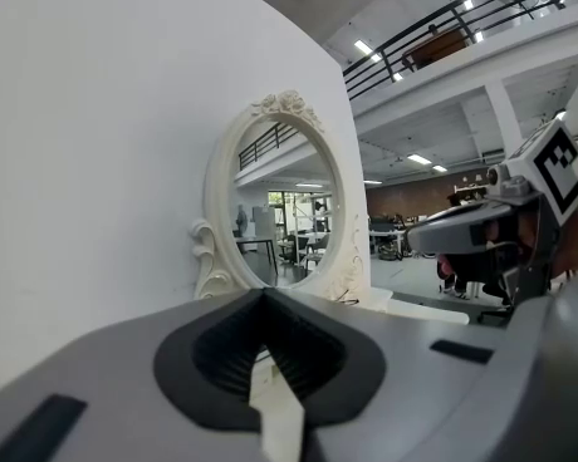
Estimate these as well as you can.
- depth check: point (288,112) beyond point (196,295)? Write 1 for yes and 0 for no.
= 1
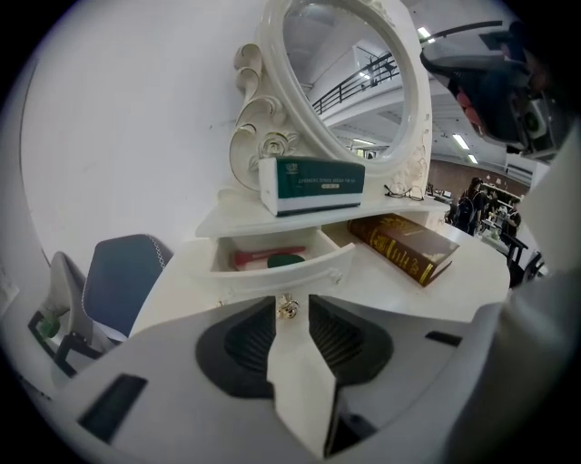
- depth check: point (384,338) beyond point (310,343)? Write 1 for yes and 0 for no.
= 0
